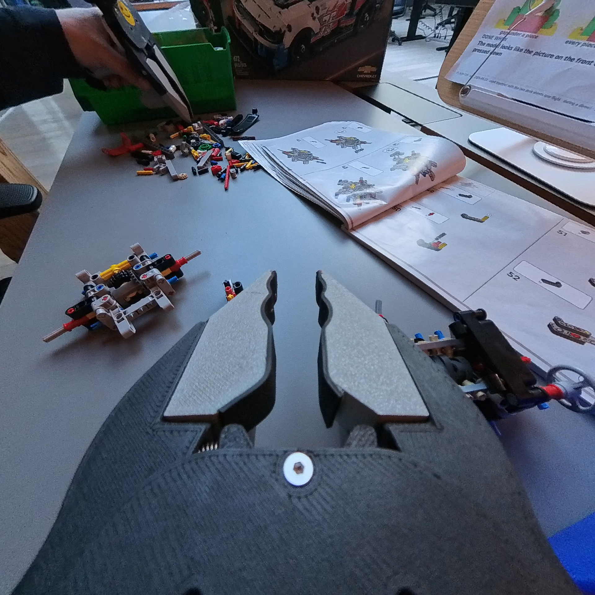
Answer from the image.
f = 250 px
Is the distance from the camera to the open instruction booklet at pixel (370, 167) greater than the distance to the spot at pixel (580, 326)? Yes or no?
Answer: Yes.
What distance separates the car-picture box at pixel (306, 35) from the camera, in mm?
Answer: ~583 mm.
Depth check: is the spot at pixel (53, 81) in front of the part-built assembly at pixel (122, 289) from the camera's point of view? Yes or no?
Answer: No.
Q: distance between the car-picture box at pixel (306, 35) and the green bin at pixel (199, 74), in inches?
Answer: ~12 in.
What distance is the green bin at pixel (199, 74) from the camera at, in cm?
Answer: ~47 cm.
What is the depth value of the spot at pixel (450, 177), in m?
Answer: ~0.32 m.
